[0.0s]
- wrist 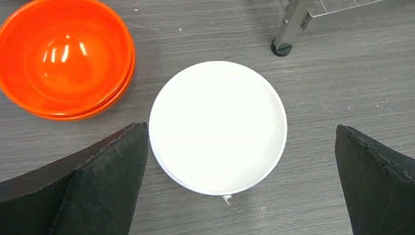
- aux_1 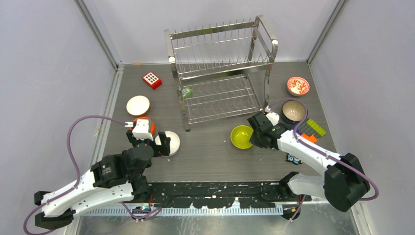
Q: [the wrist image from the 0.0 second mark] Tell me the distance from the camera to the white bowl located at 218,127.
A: approximately 0.295 metres
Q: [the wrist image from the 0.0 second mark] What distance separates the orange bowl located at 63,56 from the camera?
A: approximately 0.325 metres
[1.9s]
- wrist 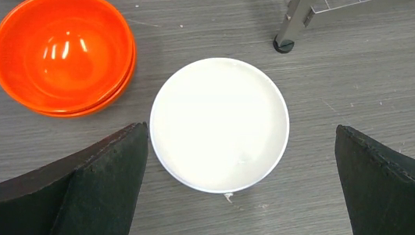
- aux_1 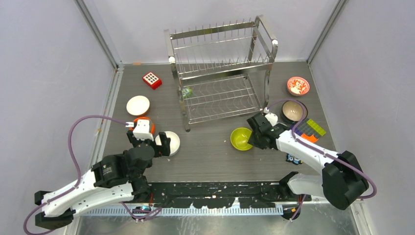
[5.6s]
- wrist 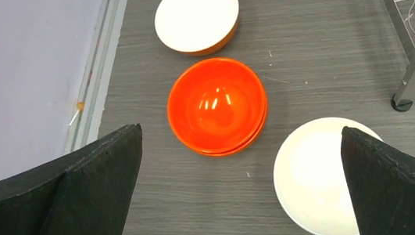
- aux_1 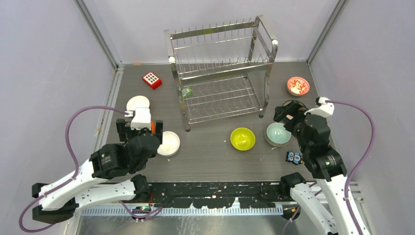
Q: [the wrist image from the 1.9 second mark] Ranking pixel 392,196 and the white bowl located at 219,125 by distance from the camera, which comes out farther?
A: the white bowl located at 219,125
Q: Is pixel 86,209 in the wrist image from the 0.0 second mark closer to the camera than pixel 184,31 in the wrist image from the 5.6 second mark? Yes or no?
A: yes
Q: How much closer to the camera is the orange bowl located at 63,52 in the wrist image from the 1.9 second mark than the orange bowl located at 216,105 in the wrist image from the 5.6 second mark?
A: 0.084 metres
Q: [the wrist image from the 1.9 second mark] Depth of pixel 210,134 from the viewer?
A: approximately 0.291 metres
